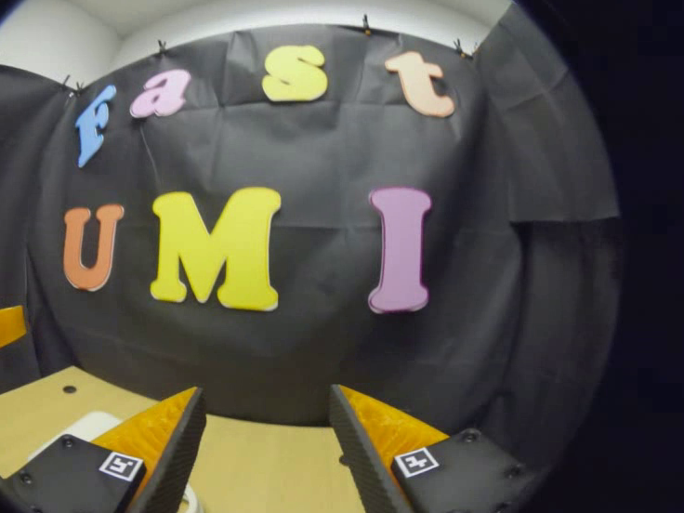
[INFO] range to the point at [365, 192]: 76.6cm
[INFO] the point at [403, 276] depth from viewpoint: 75.4cm
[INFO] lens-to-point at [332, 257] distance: 74.7cm
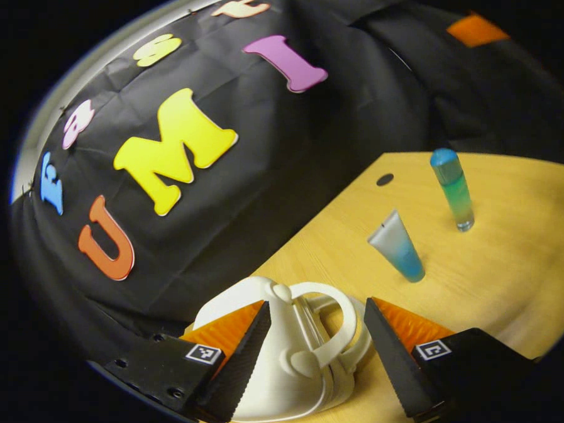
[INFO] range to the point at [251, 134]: 55.7cm
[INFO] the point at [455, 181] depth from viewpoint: 15.6cm
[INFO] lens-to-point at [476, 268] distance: 14.4cm
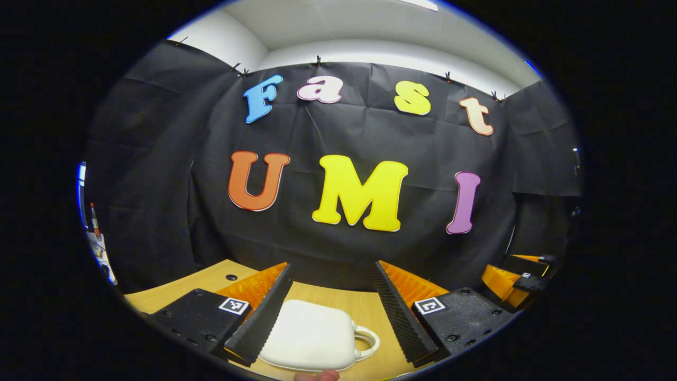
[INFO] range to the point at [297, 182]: 61.5cm
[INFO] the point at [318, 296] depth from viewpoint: 53.4cm
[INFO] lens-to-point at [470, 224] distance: 54.3cm
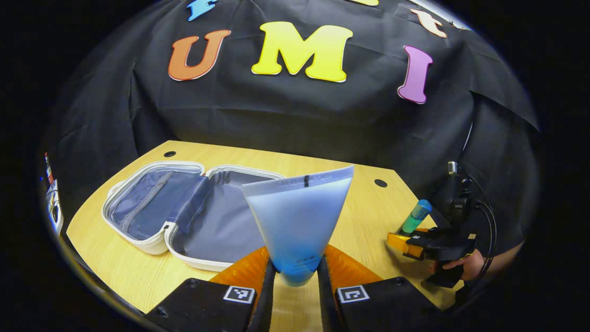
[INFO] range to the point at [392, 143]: 61.6cm
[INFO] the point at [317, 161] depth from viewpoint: 64.6cm
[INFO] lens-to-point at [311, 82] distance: 51.1cm
